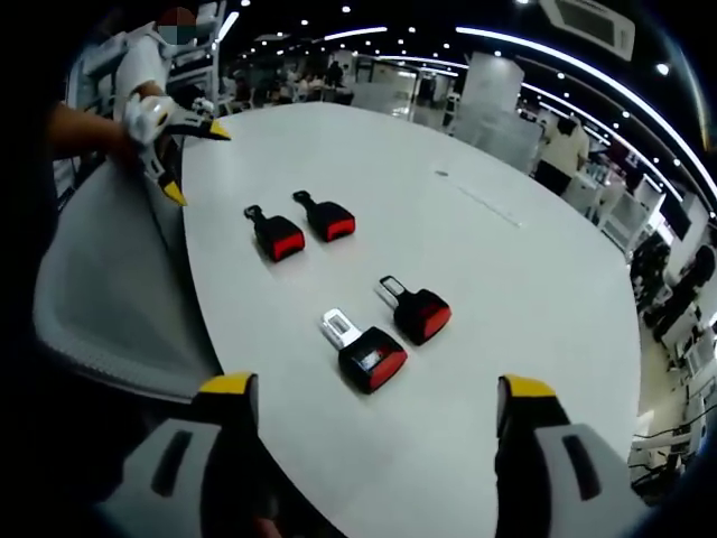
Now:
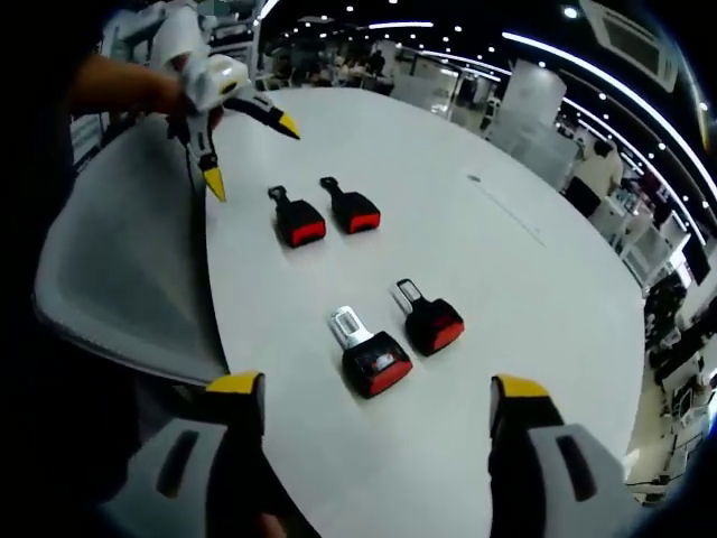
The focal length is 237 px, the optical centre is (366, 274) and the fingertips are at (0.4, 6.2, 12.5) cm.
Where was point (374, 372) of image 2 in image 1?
[371, 366]
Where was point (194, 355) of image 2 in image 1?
[193, 375]
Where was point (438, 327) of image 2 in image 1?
[426, 316]
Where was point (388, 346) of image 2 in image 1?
[381, 340]
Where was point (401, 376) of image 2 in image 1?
[398, 367]
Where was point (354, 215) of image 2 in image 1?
[330, 223]
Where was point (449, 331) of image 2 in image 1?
[437, 317]
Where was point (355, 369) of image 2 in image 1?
[353, 366]
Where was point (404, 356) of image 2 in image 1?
[398, 348]
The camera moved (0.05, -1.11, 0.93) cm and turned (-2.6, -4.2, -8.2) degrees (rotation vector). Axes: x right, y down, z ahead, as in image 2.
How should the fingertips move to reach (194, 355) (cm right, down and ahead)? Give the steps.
Match in image 1: (193, 375)
Lens distortion: significant, but it mostly cancels in the depth
Without the rotation = (193, 375) rotated by (2.6, 4.2, 8.2) degrees = (210, 335)
Parallax in y = 335 − 355 = -20 px
Pixels from centre = 335 − 274 = 61 px
Depth = (focal length × move down − pixels from centre × move ahead) / parallax = (237 × (-1.11) − 61 × 0.93) / (-20) = (-263.07 − 56.73) / (-20) = -319.8 / (-20) = 16.0 cm
Right of the camera ≈ -15.3 cm
Down from the camera ≈ 7.3 cm
Offset = (right, down, depth) − fingertips = (-15.3, 7.3, 16.0) − (0.4, 6.2, 12.5) = (-15.7, 1.1, 3.5) cm
Would closing now pinch that exact spot? no
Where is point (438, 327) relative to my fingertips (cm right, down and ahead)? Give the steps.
Match in image 1: (426, 316)
Lens distortion: too large to triangulate
Depth by eye ≈ 21.3 cm
Right of the camera ≈ 6.8 cm
Down from the camera ≈ 5.1 cm
Offset = (right, down, depth) − fingertips = (6.8, 5.1, 21.3) − (0.4, 6.2, 12.5) = (6.4, -1.1, 8.8) cm
Would closing now pinch that exact spot? no
